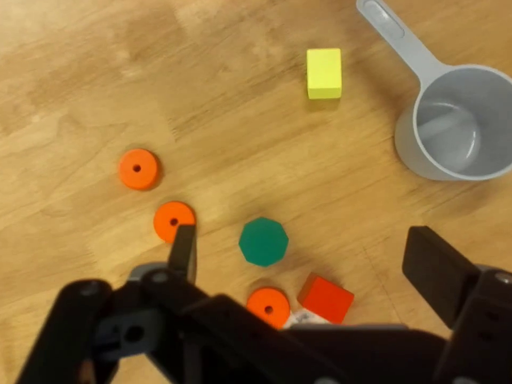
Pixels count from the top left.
<question>What horizontal direction, left or right, takes the green block at (x=264, y=240) to the grey handle in this picture?
(1) left
(2) right</question>
<answer>2</answer>
<question>If the robot picked up the yellow block at (x=324, y=59), would it need to carry it left or right to reach the grey handle?
(1) right
(2) left</question>
<answer>1</answer>
<question>For the grey handle to end up at the red block at (x=324, y=297), does it shift right or left?
(1) left
(2) right</question>
<answer>1</answer>
